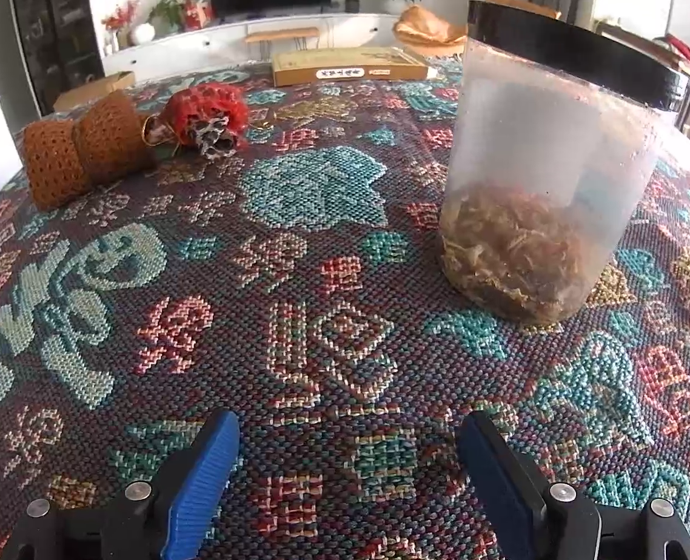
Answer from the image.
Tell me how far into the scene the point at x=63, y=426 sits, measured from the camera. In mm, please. That's 111mm.
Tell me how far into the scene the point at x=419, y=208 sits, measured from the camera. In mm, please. That's 201mm.
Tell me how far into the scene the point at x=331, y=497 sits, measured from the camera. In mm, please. That's 100mm.
